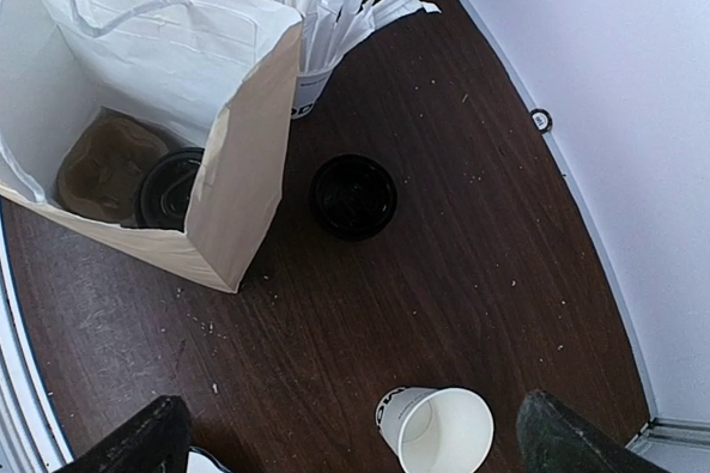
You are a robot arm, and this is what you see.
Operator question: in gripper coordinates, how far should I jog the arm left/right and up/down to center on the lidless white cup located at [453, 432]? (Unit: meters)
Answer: Move 0.09 meters right and 0.21 meters down.
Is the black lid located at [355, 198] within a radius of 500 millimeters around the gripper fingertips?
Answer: yes
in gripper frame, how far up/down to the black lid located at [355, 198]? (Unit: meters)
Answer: It's 0.08 meters down in the gripper's frame.
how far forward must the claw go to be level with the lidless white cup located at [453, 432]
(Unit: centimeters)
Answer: 14 centimeters.
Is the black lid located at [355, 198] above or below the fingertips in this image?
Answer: The black lid located at [355, 198] appears above the fingertips in the image.
